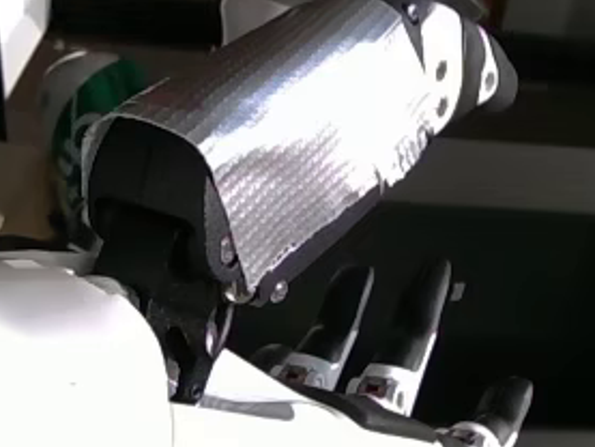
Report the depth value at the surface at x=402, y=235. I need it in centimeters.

274.6 cm

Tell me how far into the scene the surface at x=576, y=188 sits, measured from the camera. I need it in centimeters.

255.6 cm

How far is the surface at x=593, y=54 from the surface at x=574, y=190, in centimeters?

183.5 cm

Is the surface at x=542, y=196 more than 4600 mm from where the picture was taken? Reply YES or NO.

NO

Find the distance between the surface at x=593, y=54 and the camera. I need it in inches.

31.9 in

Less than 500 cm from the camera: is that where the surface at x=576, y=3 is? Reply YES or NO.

YES

